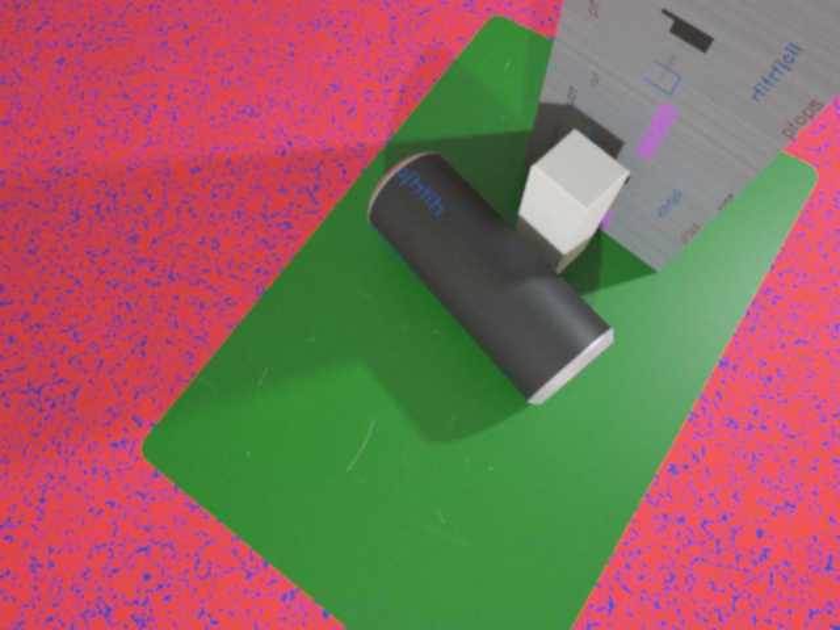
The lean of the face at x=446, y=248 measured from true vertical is 62°.
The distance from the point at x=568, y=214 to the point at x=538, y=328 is 5.2 cm.
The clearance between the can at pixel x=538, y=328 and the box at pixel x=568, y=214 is 0.5 cm.
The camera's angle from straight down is 18°.
